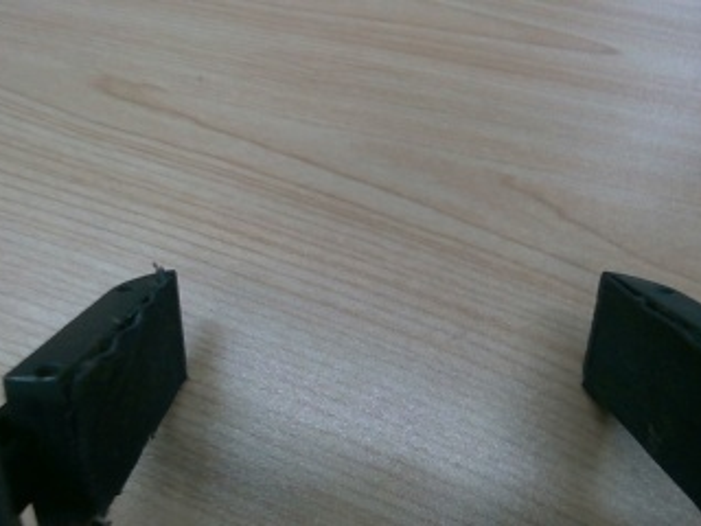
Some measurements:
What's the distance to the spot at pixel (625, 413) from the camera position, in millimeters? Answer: around 78 millimeters
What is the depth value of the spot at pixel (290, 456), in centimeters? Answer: around 9.3 centimeters
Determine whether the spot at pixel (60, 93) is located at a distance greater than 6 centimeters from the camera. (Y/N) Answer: Y
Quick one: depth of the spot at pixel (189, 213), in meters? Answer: around 0.117 meters
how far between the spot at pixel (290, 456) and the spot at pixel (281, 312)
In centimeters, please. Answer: around 3.0 centimeters
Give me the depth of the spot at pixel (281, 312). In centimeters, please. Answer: around 10.6 centimeters
